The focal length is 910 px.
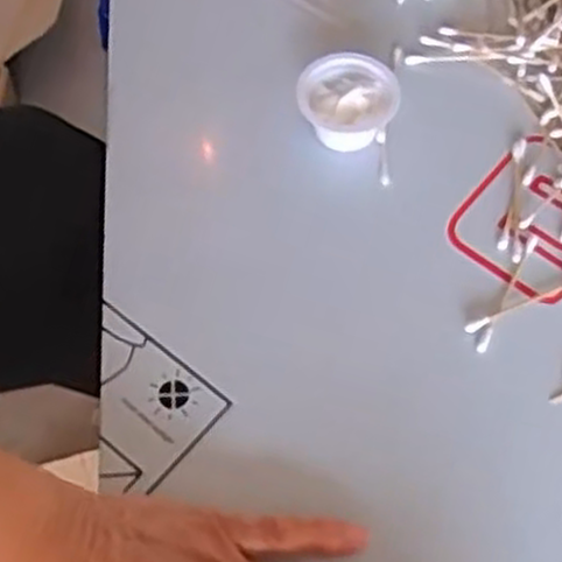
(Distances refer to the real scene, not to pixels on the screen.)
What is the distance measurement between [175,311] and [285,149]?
115mm

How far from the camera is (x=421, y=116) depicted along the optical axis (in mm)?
508

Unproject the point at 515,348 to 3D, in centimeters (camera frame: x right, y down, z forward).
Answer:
(11.2, 3.2, 43.0)

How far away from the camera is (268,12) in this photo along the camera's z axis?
53.9 centimetres

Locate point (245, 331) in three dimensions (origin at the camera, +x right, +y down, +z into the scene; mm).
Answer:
(-17, 24, 443)

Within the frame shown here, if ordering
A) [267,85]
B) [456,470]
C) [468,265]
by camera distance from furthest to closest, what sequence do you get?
[267,85] > [468,265] > [456,470]

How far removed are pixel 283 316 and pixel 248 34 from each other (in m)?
0.191

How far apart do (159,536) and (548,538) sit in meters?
0.165

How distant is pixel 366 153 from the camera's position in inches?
19.16

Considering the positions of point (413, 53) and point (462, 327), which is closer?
point (462, 327)

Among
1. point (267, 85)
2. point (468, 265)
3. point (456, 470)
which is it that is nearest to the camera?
point (456, 470)

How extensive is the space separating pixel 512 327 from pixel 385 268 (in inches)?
2.71

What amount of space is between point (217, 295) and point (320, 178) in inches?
3.48

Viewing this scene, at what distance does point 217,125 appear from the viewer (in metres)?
0.513

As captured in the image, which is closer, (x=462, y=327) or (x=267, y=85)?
(x=462, y=327)

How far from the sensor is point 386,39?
0.524 m

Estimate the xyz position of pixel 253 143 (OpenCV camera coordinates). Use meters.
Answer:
(-0.015, -0.076, 0.501)

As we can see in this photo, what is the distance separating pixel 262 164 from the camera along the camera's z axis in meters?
0.495

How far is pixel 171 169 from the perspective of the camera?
19.55 inches

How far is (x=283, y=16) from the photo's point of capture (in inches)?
20.96

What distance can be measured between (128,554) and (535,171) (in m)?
0.283

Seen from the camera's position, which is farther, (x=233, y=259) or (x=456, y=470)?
(x=233, y=259)

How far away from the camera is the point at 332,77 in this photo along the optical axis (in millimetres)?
485
